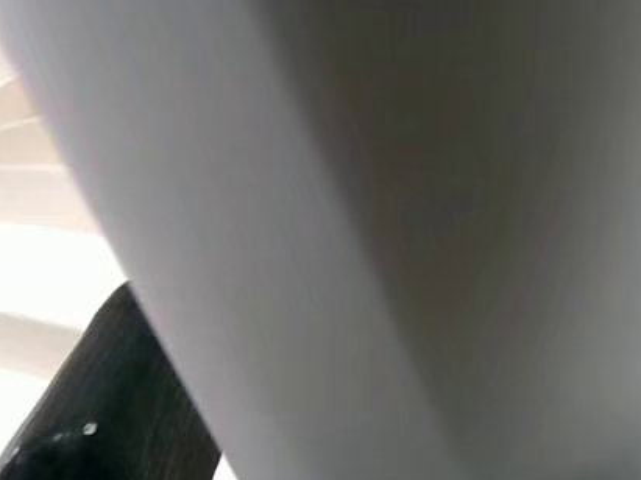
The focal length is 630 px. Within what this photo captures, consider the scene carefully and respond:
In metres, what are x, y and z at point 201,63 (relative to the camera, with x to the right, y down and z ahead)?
(-0.009, -0.014, 0.049)

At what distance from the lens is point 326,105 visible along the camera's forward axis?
0.158 feet

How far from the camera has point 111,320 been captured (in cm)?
7.1

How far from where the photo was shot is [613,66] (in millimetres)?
48

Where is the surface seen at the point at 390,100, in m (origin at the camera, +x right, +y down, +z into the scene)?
(0.005, -0.011, 0.047)

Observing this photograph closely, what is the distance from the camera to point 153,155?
5.5 cm

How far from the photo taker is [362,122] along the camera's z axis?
48 mm

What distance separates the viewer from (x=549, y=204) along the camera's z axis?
0.052 meters

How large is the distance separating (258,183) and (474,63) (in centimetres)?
2.0

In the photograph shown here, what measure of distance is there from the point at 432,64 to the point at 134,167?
0.028 meters

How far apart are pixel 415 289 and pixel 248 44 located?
26mm

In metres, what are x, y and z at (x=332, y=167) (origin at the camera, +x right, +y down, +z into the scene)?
(0.001, -0.006, 0.051)

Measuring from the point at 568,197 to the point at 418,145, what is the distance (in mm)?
14

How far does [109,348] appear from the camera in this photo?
0.067 metres

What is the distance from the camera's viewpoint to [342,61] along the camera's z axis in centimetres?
4.6

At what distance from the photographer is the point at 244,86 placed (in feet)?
0.160

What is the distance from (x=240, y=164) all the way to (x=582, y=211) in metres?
0.030

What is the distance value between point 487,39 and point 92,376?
0.160ft
